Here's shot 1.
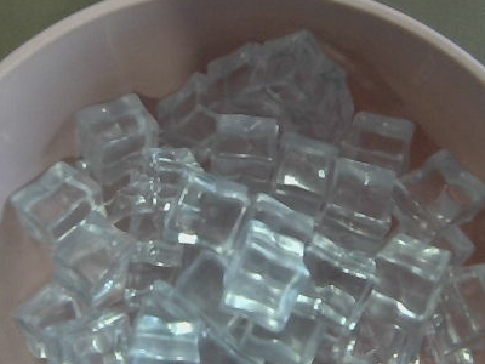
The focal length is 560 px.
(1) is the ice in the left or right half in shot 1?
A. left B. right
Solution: A
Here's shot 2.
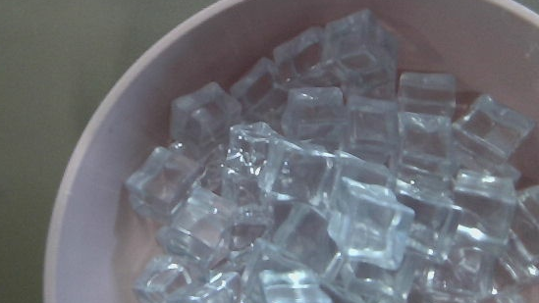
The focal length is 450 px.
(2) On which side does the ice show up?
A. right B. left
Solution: B
